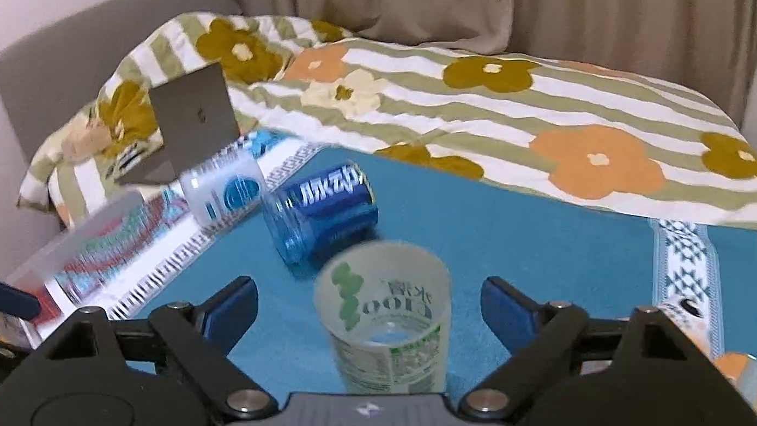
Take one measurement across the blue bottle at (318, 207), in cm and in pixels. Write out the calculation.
Actual size: about 6.0 cm
Edges: (306, 177), (334, 244)
Size in the image = sqrt((334 - 306)^2 + (244 - 177)^2) = 73 px
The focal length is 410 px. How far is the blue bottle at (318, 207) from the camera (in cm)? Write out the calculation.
Distance from the camera = focal length * actual size / size in the image = 410 * 6.0 / 73 = 33.7 cm
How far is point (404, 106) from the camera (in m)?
1.020
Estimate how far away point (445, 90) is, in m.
1.045
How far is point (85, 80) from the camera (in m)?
1.110
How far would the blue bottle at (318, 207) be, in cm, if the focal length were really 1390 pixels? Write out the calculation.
Distance from the camera = focal length * actual size / size in the image = 1390 * 6.0 / 73 = 114.2 cm
